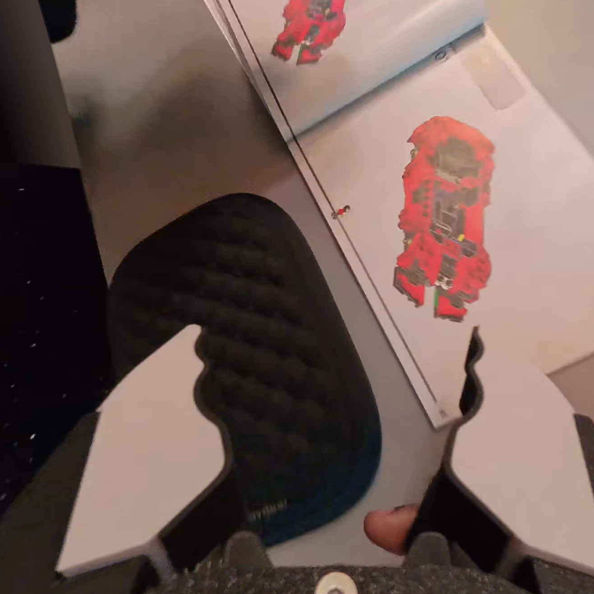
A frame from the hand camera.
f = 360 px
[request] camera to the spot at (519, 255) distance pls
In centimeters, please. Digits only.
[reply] 16.7
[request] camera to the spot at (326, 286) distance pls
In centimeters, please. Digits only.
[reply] 19.3
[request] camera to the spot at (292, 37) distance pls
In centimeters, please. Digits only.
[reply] 25.6
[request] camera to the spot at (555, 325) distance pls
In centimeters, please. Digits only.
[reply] 15.2
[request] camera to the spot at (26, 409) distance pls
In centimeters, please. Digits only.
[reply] 20.2
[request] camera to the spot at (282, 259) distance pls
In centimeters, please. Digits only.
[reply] 19.3
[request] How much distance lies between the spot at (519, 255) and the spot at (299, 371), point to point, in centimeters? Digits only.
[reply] 12.0
